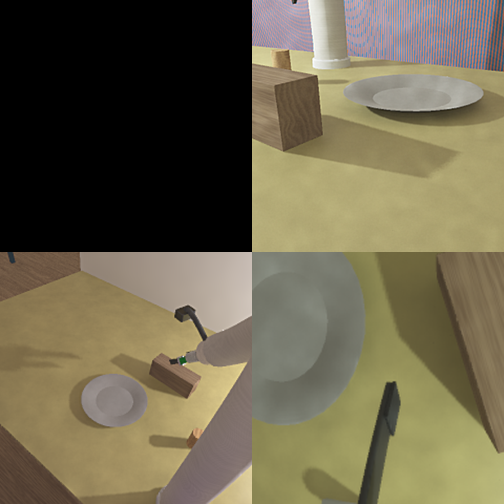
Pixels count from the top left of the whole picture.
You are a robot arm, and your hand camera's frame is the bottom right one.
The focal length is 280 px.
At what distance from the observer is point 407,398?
0.932ft

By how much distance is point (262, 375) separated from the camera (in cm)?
31.4

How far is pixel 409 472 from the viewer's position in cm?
29.3

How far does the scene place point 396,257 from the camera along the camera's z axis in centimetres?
27.2

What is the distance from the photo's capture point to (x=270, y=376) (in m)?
0.311

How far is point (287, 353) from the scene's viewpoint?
30.4 centimetres

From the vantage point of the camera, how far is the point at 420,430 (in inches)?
11.22
